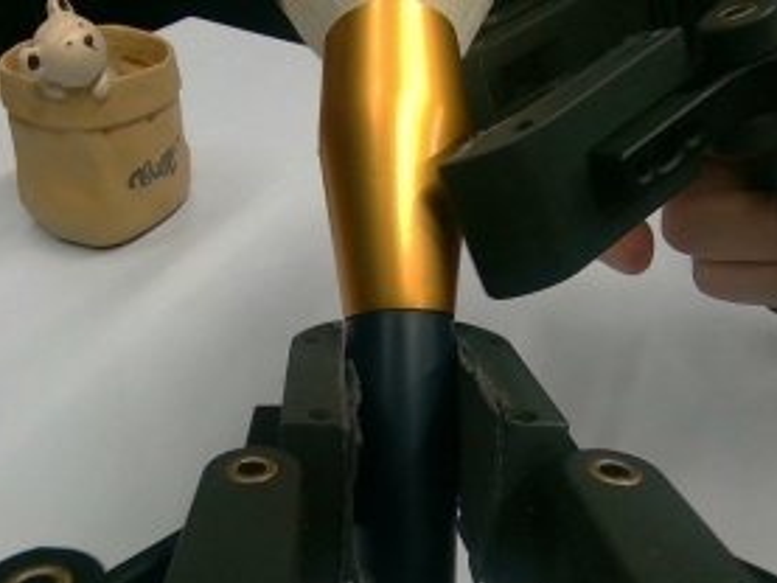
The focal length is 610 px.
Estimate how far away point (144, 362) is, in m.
0.25
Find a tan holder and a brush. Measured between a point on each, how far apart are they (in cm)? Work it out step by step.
Tan holder: pixel (99, 147), depth ≈ 26.2 cm
Brush: pixel (388, 43), depth ≈ 9.0 cm
Offset across the image ≈ 11.8 cm
Depth offset = 26.2 − 9.0 = 17.2 cm
Total distance = √(offset across the image² + depth offset²) = √(11.8² + 17.2²) = 20.9 cm
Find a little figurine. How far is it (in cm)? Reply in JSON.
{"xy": [63, 60], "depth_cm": 23.0}
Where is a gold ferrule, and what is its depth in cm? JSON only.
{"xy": [394, 102], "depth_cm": 8.9}
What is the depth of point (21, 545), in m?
0.19
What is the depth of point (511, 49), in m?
0.14
